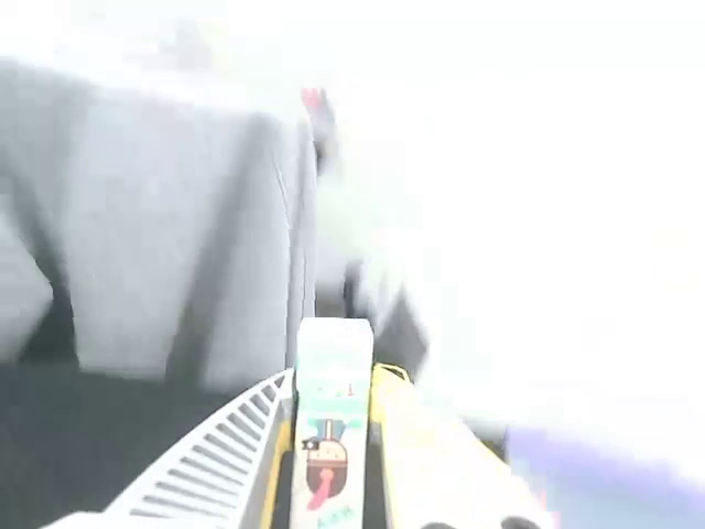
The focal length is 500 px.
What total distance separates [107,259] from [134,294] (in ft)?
0.186

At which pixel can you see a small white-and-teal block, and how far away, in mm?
(333, 419), 119 mm

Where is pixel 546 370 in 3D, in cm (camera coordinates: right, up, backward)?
(39.8, -21.6, -97.1)

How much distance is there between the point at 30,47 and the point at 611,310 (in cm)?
89.9

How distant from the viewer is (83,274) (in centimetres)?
59.8

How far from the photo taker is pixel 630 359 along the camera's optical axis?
810 millimetres

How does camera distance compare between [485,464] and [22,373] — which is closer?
[485,464]

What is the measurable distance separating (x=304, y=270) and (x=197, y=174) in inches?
8.68

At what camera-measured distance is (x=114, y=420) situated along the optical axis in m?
0.430

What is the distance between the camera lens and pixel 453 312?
1295 mm

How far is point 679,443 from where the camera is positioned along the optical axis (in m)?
0.709

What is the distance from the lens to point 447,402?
1240 mm

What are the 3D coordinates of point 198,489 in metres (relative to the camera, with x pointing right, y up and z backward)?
(-0.022, -0.036, -0.079)

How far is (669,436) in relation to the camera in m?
0.725

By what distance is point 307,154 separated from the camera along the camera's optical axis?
0.640 metres

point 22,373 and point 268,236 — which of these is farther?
point 268,236

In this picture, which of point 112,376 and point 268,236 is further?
point 268,236

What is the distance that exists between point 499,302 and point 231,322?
0.654 metres
